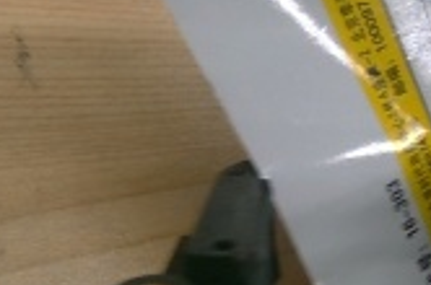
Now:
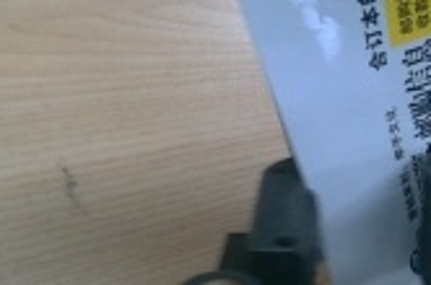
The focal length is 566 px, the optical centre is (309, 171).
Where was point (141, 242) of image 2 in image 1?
[94, 128]
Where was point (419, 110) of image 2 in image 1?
moved
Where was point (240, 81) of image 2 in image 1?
out of view
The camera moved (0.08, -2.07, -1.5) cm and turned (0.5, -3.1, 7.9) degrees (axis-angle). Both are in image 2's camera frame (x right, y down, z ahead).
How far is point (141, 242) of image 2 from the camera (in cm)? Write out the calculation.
Same point in image 1: (94, 128)
Lens distortion: small
Without the rotation = (94, 128) rotated by (-0.5, 3.1, -7.9) degrees = (125, 161)
Disparity in y = 161 - 242 = -81 px
Pixels from centre = 161 - 171 = -10 px
Depth = (focal length * move down - pixels from centre * move ahead) / disparity = (566 * (-2.07) - (-10) * (-1.5)) / (-81) = (-1171.62 - 15) / (-81) = -1186.62 / (-81) = 14.6 cm
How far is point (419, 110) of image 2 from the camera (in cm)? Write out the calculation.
Same point in image 1: it moved, so can't triangulate
Estimated depth: about 9.9 cm
